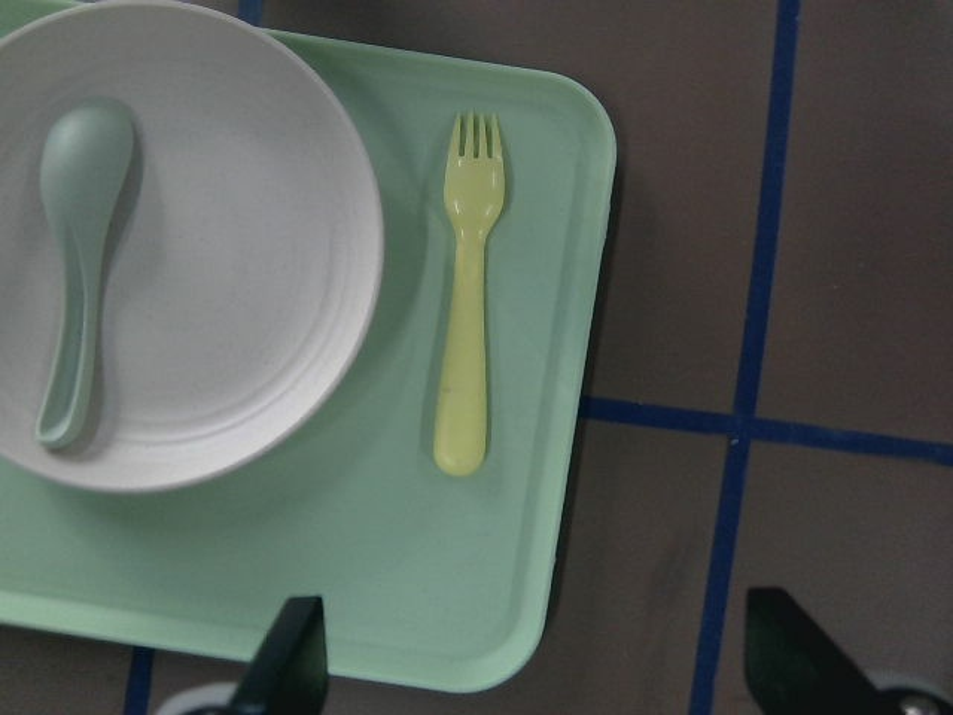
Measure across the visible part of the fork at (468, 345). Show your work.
Actual size ≈ 15.5 cm
Opposite edges: (463, 476), (478, 114)
Apparent size = √((478 - 463)² + (476 - 114)²) = 362 px
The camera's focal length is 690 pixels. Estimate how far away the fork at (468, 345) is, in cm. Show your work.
Distance from the camera = focal length · actual size / apparent size = 690 · 15.5 / 362 = 29.5 cm
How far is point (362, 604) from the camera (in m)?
0.293
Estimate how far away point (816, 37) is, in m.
0.304
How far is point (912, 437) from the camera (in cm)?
29.8
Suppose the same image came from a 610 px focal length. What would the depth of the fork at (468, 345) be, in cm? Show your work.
Distance from the camera = focal length · actual size / apparent size = 610 · 15.5 / 362 = 26.1 cm
